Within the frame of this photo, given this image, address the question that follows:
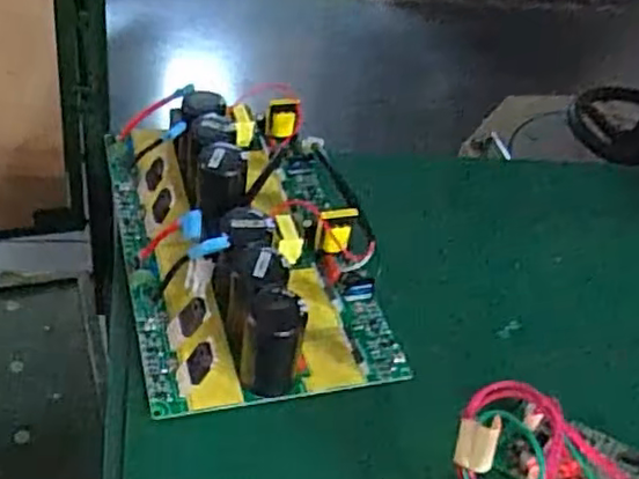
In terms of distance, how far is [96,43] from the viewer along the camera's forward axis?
0.91 metres

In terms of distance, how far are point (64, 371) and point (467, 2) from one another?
2122 mm

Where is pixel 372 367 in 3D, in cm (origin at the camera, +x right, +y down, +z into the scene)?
(2.7, 6.8, 39.4)

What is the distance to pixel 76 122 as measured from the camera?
3.211 feet

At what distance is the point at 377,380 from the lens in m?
0.39

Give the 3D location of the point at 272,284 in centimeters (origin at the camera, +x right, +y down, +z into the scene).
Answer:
(-2.4, 2.2, 36.2)

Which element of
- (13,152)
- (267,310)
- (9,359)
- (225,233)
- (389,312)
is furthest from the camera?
(9,359)

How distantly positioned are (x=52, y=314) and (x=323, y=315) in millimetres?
823

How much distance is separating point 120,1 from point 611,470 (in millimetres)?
2553

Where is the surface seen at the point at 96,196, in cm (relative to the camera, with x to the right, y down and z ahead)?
(-33.9, -6.6, 109.0)

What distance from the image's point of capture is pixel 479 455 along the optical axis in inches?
12.35

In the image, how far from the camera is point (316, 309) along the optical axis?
417 mm

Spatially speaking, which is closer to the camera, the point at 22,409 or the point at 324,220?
the point at 324,220

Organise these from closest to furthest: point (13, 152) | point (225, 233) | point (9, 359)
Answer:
point (225, 233) < point (13, 152) < point (9, 359)

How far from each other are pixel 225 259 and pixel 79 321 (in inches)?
31.15

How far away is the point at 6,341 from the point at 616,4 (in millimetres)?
2268

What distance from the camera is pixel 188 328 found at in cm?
38.5

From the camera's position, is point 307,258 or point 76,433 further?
point 76,433

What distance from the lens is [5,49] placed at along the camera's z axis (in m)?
0.84

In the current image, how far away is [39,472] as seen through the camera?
92.9cm

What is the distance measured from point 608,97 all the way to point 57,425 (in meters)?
0.83

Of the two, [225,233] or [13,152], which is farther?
[13,152]

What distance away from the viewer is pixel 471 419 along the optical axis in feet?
1.05
